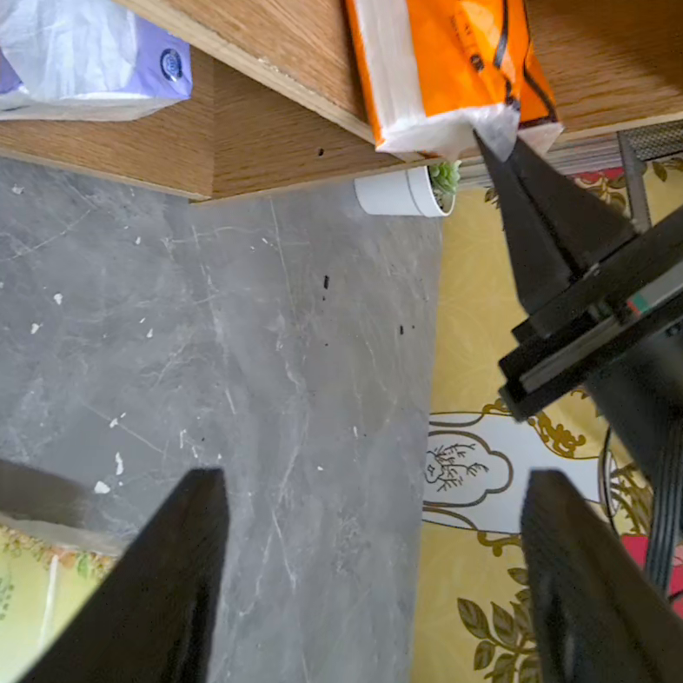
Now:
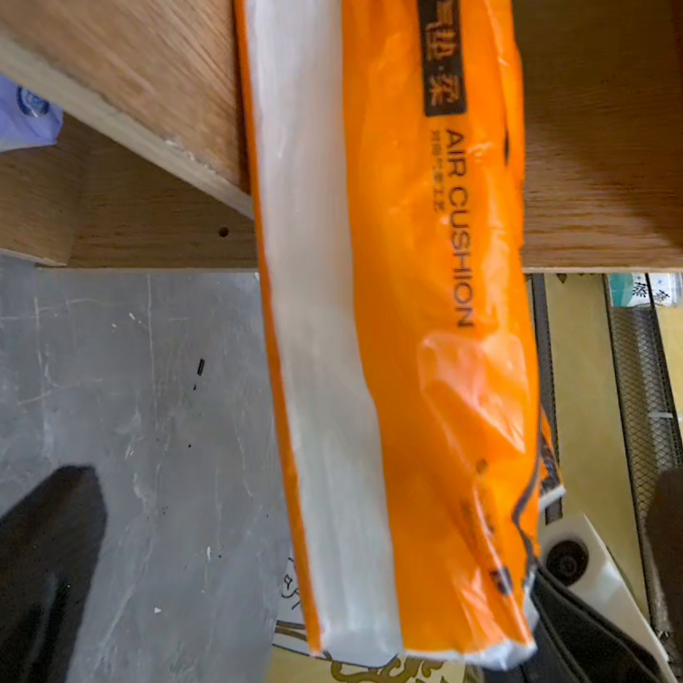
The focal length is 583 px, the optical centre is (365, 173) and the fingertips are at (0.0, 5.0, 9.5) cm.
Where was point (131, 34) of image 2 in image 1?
out of view
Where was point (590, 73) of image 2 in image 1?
out of view
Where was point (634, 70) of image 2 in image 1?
out of view
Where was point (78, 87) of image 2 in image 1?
[204, 29]
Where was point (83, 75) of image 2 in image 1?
[206, 21]
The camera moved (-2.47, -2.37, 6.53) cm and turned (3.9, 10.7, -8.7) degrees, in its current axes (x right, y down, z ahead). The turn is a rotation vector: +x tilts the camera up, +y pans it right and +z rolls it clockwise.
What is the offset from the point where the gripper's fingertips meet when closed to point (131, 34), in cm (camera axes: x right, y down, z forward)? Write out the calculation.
In image 1: out of view, so can't triangulate
Depth by eye ≈ 11.0 cm
Right of the camera = (x - centre x) * depth / focal length = (131 - 365) * 11.0 / 583 = -4.4 cm
Down from the camera = (y - centre y) * depth / focal length = (34 - 173) * 11.0 / 583 = -2.6 cm
Offset = (right, down, depth) - fingertips = (-4.4, -2.6, 11.0) - (0.0, 5.0, 9.5) = (-4.4, -7.6, 1.5) cm
Is that point where the fingertips would close? no
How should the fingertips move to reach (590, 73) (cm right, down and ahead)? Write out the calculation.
In image 1: out of view, so can't triangulate
Depth by eye ≈ 25.9 cm
Right of the camera ≈ 10.0 cm
Down from the camera ≈ -4.1 cm
Offset = (right, down, depth) - fingertips = (10.0, -4.1, 25.9) - (0.0, 5.0, 9.5) = (10.0, -9.1, 16.4) cm
Is that point where the fingertips would close? no
